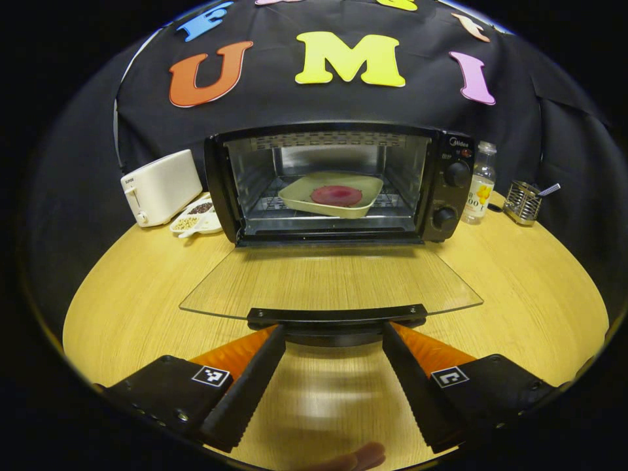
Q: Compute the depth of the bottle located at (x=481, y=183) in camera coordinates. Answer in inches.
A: 10.6 in
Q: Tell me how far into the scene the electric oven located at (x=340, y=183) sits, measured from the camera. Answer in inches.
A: 13.3 in
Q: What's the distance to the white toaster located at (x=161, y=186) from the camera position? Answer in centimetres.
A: 36.3 cm
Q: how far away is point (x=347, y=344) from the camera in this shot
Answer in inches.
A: 5.4 in
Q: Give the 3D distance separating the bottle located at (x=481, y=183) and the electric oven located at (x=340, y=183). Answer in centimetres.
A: 25.5 cm
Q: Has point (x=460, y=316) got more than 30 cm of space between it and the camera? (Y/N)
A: N
